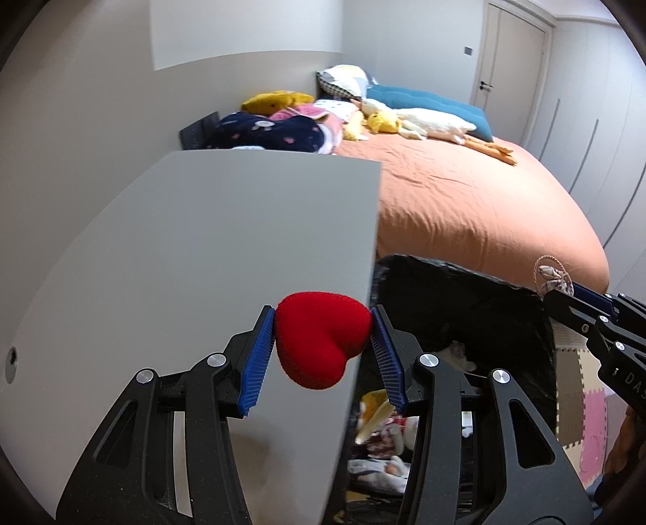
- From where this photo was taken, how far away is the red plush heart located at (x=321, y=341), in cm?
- Looks like 10.1 centimetres.
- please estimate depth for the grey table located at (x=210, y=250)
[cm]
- 26.3 centimetres.
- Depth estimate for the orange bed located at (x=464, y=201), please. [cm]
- 87.4 centimetres.
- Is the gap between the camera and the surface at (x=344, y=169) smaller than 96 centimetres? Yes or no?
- yes
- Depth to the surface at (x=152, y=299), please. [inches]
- Roughly 8.4 inches from the viewpoint.
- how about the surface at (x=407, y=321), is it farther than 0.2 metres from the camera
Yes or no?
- yes
